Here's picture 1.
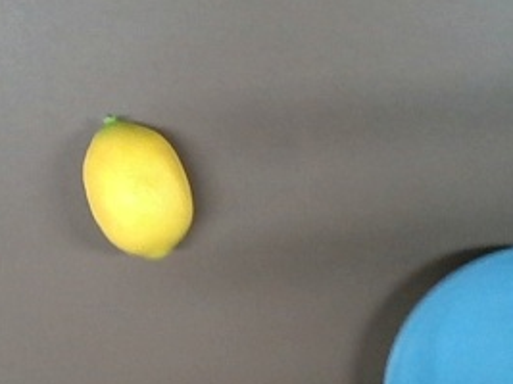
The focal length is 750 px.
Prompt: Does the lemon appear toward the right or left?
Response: left

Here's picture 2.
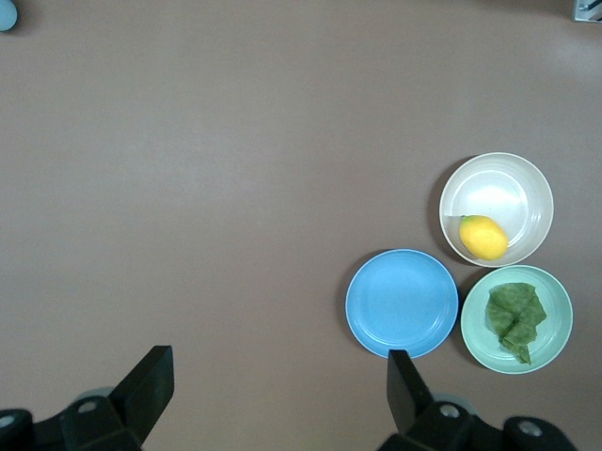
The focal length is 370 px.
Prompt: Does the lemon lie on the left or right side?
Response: right

